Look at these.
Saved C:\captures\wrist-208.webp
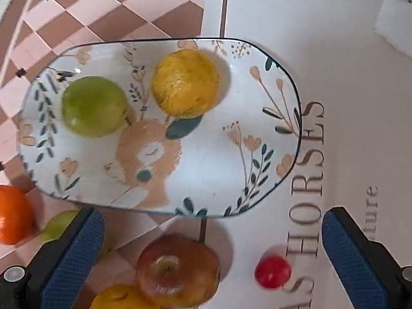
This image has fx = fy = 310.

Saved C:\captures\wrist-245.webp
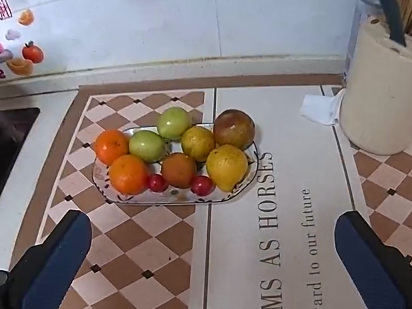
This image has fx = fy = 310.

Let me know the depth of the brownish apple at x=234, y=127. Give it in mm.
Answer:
465
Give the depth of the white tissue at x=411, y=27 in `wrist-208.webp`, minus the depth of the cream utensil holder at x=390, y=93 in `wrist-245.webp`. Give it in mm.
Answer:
-130
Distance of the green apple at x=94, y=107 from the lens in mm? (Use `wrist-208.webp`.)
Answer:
250
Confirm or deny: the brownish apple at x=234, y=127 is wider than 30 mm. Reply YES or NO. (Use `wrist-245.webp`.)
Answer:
YES
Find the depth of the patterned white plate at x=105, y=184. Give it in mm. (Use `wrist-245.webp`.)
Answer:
479
